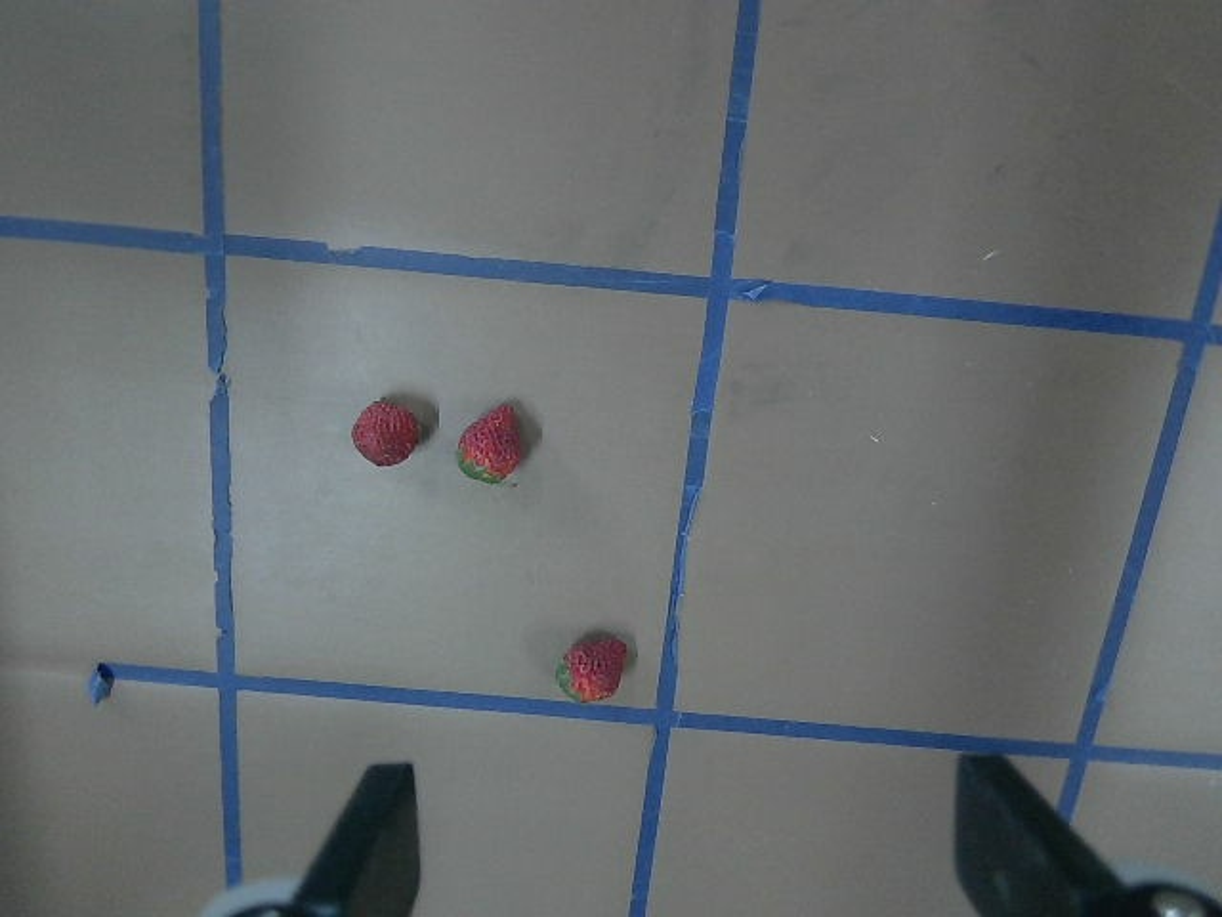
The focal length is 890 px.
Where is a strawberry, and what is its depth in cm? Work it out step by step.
Location: (388, 428)
Edge pixels: (359, 416), (411, 451)
Size in the image = sqrt((411 - 359)^2 + (451 - 416)^2) = 63 px
Real size ≈ 3.0 cm
Distance from the camera = focal length * real size / size in the image = 890 * 3.0 / 63 = 42.4 cm
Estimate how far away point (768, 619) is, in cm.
47.6
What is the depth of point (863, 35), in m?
0.395
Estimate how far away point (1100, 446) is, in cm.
44.7
